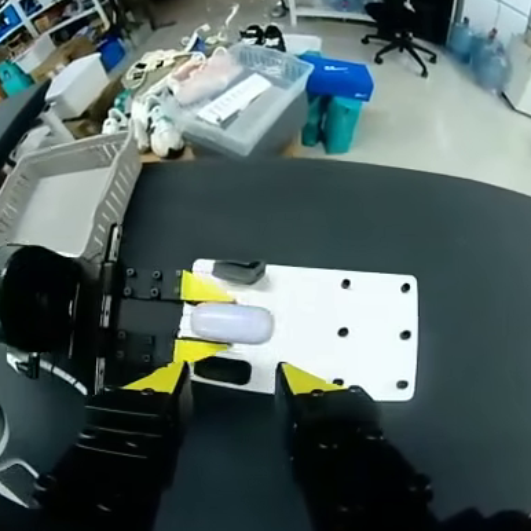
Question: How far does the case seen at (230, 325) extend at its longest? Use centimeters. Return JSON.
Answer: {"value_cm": 4.8}

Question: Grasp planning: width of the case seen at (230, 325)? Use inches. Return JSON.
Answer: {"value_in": 0.9}

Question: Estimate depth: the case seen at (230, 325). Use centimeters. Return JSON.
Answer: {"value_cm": 15.8}

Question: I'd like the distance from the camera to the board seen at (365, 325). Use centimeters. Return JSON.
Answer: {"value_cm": 31.5}

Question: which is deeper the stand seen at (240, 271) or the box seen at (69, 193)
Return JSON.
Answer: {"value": "box"}

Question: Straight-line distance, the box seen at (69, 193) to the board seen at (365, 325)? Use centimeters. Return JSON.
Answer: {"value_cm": 58.7}

